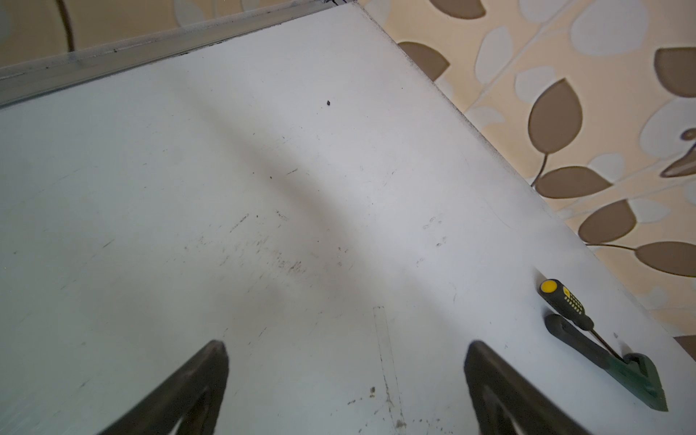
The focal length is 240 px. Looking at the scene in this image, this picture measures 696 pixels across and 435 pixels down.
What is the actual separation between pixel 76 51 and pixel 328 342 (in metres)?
0.334

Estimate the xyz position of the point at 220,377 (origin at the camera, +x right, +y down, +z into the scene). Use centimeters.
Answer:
(-4.7, 5.6, 9.1)

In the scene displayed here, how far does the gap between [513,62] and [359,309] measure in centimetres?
44.0

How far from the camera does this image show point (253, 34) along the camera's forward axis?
0.914 feet

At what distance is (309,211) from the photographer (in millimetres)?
226

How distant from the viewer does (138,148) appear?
0.181 metres

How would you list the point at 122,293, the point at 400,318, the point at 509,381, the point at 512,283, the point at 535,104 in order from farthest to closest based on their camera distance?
the point at 535,104, the point at 512,283, the point at 400,318, the point at 122,293, the point at 509,381

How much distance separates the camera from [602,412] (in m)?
0.304

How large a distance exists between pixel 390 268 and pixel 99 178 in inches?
9.29

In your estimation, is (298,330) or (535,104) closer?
(298,330)

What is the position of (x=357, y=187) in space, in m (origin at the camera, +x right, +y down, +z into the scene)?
(0.011, -0.030, 0.263)

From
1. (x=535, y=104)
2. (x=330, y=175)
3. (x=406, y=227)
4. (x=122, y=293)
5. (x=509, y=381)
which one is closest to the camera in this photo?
(x=509, y=381)

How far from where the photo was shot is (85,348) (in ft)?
0.435

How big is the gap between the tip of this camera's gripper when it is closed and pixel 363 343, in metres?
0.118

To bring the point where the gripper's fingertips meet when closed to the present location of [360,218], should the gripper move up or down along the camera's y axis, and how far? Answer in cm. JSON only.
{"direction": "up", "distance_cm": 4.9}

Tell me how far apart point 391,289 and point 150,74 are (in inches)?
10.87

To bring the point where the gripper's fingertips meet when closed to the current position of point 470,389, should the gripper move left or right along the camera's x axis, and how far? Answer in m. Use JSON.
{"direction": "right", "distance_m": 0.047}

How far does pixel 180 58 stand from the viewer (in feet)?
0.736

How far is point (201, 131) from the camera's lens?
8.20 inches

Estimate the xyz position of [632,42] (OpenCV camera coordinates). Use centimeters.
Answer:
(37.4, -21.4, 32.0)

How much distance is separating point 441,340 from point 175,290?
229mm

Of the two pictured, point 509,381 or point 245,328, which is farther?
point 245,328

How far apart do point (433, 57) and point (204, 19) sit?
0.367 meters

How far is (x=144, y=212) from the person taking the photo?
0.551 feet

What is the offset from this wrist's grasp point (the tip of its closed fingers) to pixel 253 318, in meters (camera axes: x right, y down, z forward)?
(-0.066, 0.017, 0.080)

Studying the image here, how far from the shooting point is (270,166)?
22.5 cm

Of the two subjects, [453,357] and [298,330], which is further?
[453,357]
